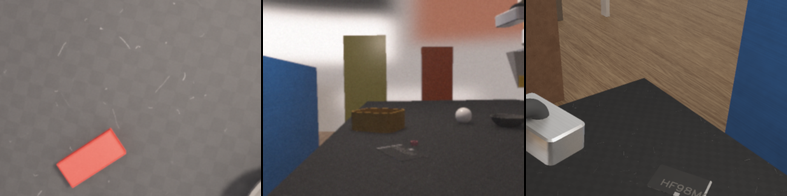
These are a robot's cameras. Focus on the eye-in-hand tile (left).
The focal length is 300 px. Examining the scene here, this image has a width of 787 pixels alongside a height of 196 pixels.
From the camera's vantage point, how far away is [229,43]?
22.9 centimetres

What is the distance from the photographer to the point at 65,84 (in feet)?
0.750

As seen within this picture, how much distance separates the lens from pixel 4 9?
0.734 ft

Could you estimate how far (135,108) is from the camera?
231 mm

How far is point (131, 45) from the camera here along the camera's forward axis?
227 mm

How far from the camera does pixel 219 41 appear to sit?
22.8 centimetres

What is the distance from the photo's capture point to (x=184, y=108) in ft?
0.759

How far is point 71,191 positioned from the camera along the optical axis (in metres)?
0.234

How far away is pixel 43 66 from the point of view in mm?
227
